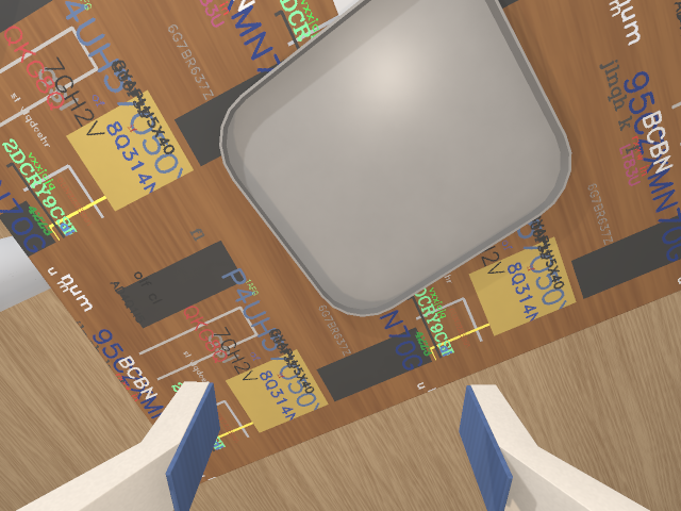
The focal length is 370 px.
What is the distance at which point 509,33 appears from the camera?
33.0cm

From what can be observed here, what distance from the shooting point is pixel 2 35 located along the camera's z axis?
344 millimetres

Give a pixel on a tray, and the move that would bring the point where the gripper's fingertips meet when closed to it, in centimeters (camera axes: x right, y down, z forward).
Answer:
(397, 147), offset (5.7, -15.4, 25.6)

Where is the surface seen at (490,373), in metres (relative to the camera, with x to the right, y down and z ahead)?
(0.619, 0.487, 1.518)

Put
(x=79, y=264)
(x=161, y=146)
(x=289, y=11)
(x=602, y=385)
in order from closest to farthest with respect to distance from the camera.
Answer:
(x=289, y=11) → (x=161, y=146) → (x=79, y=264) → (x=602, y=385)

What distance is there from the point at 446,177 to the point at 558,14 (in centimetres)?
17.4

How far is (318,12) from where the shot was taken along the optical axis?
33.9cm

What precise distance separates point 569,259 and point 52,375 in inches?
74.76

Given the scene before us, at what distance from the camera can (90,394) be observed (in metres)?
1.551

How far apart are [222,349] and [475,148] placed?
0.356m

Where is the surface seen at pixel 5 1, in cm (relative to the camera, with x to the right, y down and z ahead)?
(-30.7, -23.3, 33.7)

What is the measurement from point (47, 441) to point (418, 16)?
7.015ft

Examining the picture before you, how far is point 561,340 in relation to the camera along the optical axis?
58.14 inches

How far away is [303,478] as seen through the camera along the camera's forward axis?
5.474 feet

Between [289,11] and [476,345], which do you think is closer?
[289,11]

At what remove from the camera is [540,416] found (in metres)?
1.576

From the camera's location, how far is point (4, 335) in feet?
4.848

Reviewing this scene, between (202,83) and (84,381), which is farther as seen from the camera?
(84,381)
